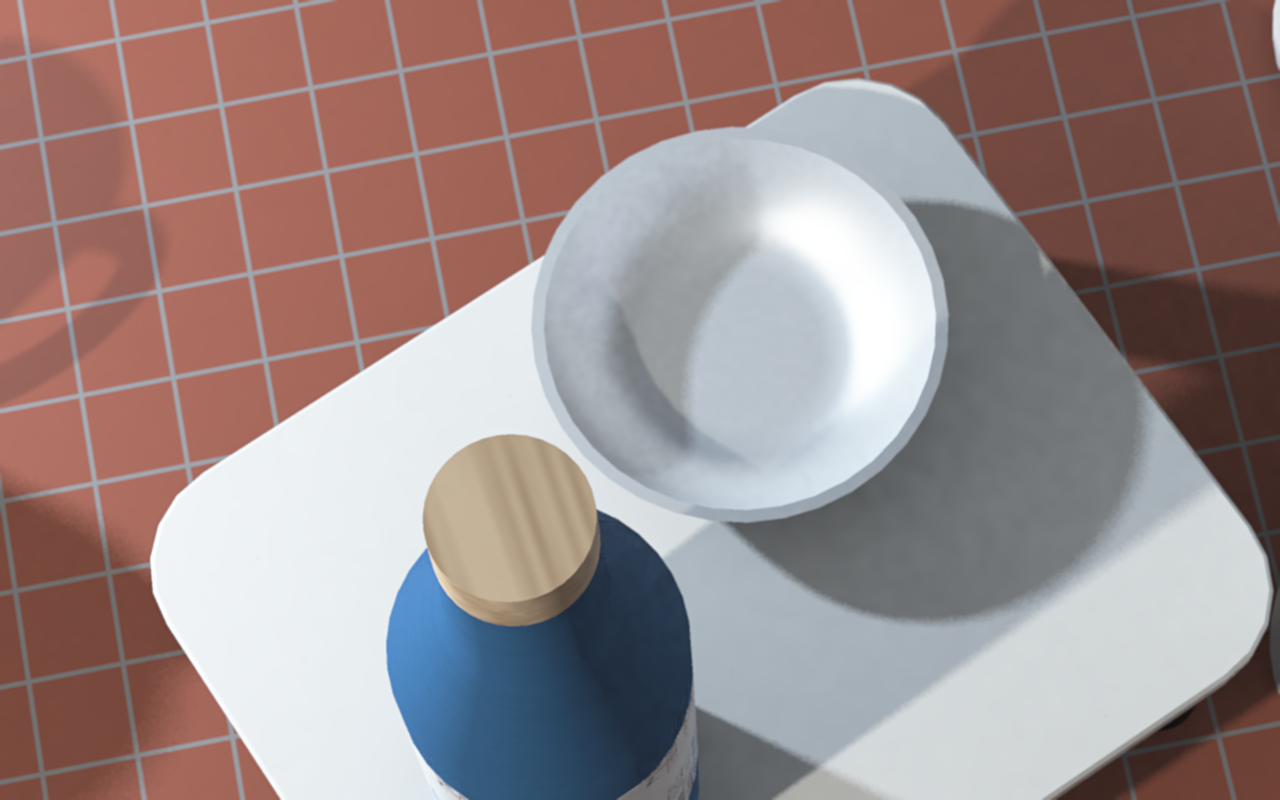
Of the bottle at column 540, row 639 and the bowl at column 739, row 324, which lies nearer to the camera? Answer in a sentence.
In the comparison between the bottle at column 540, row 639 and the bowl at column 739, row 324, the closer to the camera is the bottle.
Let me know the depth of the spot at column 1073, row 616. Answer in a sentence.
The spot at column 1073, row 616 is at a depth of 0.856 meters.
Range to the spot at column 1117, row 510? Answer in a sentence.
The z-distance from the camera to the spot at column 1117, row 510 is 0.863 meters.
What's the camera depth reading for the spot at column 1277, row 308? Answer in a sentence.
The camera is separated from the spot at column 1277, row 308 by 0.969 meters.
